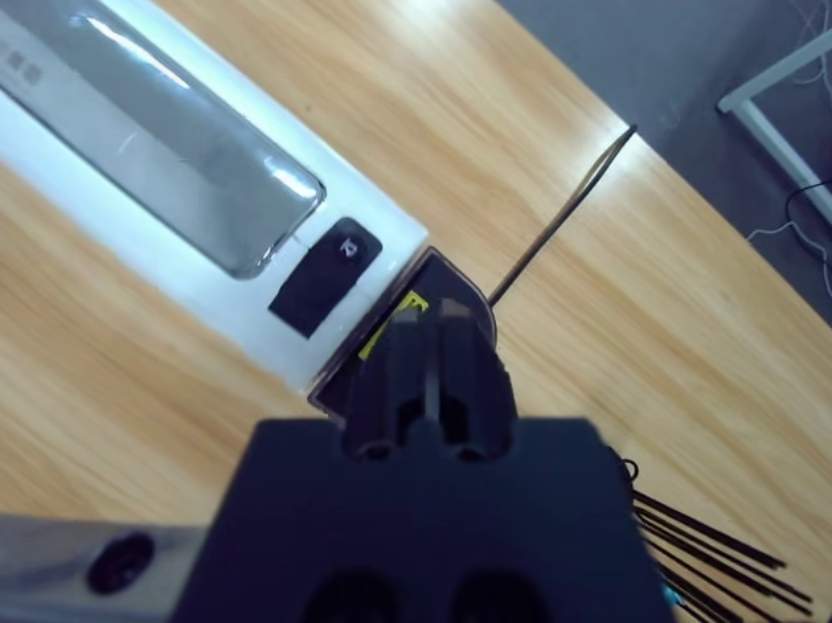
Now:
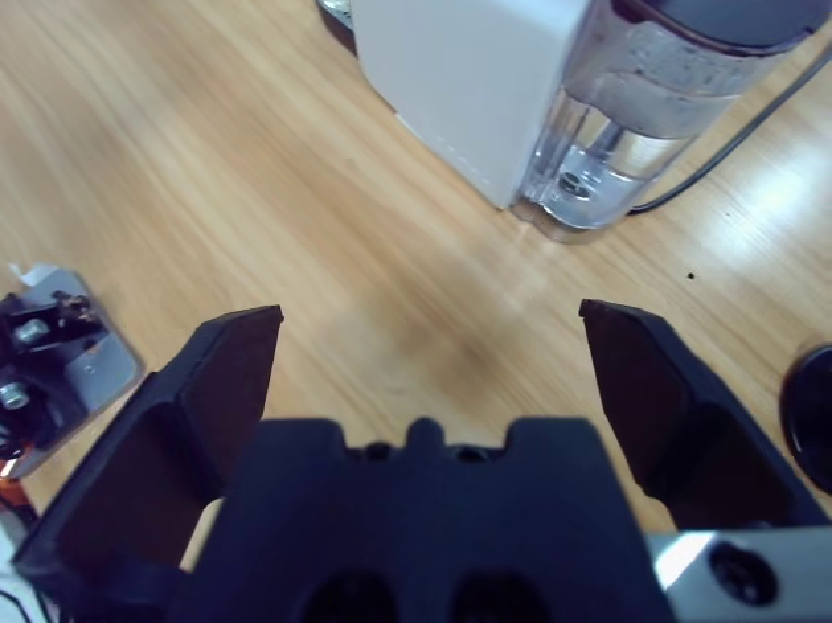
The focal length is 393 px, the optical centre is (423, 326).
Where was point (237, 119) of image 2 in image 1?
[41, 316]
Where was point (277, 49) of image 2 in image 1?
[63, 224]
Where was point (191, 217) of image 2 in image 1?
[24, 430]
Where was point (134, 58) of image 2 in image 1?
out of view
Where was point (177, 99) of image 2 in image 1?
out of view
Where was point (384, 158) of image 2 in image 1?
[202, 338]
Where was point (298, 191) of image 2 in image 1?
[123, 385]
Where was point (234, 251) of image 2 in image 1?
[76, 456]
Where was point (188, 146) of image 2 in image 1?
out of view
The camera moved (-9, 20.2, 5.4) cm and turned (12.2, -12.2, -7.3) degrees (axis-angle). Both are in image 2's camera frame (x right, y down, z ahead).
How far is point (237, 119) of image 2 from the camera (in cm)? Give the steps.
In image 1: (41, 316)
Lens distortion: too large to triangulate
Depth by eye ≈ 32.5 cm
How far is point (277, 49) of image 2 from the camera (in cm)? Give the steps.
In image 1: (63, 224)
Lens distortion: small
Corrected for the turn = (63, 224) rotated by (-12.2, 12.2, 7.3) degrees = (211, 286)
Disparity in y = 286 − 49 = 237 px
Pixels from centre = 286 − 326 = -40 px
Depth = (focal length × move down − pixels from centre × move ahead) ÷ disparity = (393 × 20.2 − (-40) × 5.4) ÷ 237 = (7938.6 − (-216)) ÷ 237 = 8154.6 ÷ 237 = 34.4 cm
